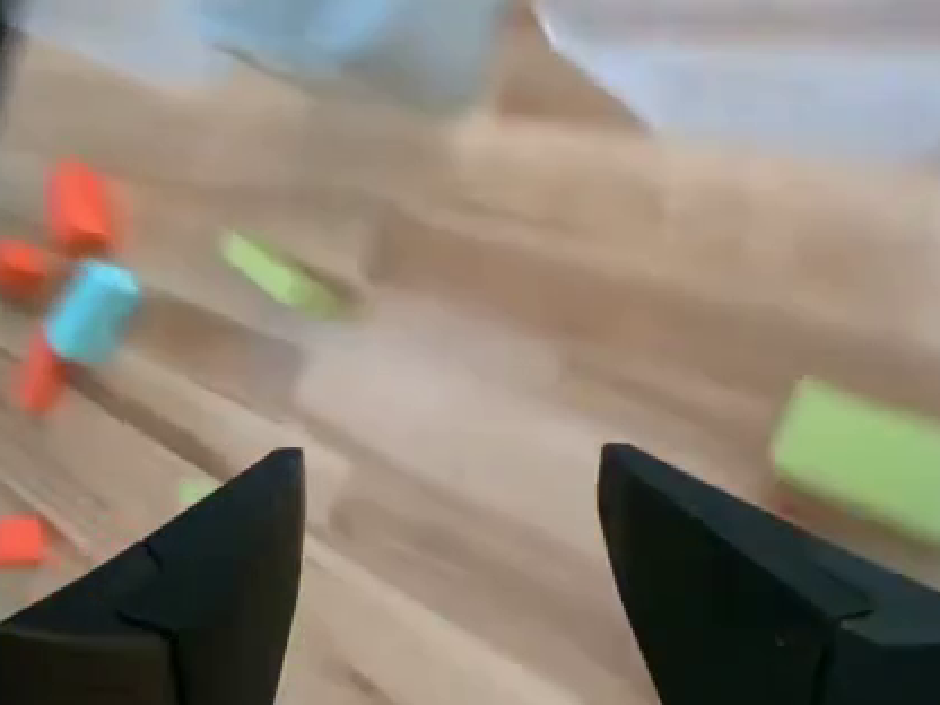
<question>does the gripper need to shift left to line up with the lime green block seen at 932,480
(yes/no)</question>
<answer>No</answer>
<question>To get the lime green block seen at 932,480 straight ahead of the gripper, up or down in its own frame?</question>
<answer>Down</answer>
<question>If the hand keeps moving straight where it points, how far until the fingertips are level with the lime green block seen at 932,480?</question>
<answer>8.8 centimetres</answer>
